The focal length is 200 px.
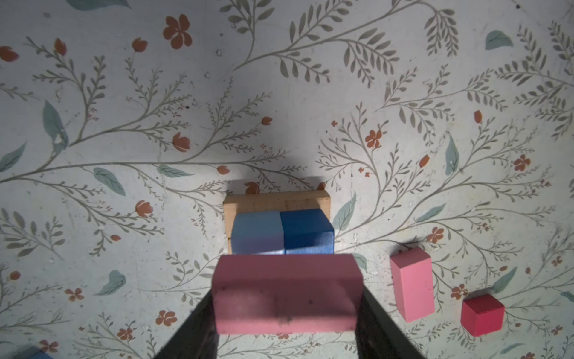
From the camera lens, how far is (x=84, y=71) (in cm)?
11.8

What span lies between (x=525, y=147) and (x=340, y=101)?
167 mm

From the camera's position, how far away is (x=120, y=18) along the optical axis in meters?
0.11

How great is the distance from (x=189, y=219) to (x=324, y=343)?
175mm

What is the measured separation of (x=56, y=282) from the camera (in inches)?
5.92

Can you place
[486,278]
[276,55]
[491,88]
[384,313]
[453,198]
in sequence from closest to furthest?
[384,313]
[276,55]
[491,88]
[453,198]
[486,278]

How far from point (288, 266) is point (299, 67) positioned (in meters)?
0.11

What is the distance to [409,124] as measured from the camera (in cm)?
15.1

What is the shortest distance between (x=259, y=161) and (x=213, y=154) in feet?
0.11

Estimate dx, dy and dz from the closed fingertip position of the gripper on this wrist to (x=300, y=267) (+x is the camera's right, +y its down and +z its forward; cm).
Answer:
(0.6, -1.6, -0.9)

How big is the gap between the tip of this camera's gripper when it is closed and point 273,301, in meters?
0.02

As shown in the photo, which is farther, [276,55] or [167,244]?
[167,244]

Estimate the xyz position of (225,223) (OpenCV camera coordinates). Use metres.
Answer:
(-0.043, 0.029, 0.139)

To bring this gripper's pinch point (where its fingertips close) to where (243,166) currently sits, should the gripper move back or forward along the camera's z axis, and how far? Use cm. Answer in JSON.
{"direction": "forward", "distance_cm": 5.1}

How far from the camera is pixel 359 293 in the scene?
0.08 metres

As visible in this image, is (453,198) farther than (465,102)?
Yes

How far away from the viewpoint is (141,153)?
5.27 inches

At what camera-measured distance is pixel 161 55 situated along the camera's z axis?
0.12m

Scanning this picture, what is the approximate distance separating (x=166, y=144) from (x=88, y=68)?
0.06 meters

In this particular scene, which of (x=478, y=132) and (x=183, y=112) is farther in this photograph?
(x=478, y=132)

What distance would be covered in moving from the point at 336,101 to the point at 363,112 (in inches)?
0.84

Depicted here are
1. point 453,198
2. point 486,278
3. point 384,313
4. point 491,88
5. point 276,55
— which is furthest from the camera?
point 486,278

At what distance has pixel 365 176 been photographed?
15.8 centimetres

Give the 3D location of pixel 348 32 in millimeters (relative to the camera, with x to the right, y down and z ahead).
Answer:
(40, -89, 130)

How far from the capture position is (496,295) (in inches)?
8.38

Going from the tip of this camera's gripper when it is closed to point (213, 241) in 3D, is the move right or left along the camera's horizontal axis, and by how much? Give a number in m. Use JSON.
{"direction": "left", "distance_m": 0.057}

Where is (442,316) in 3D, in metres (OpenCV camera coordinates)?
(0.163, 0.135, 0.212)
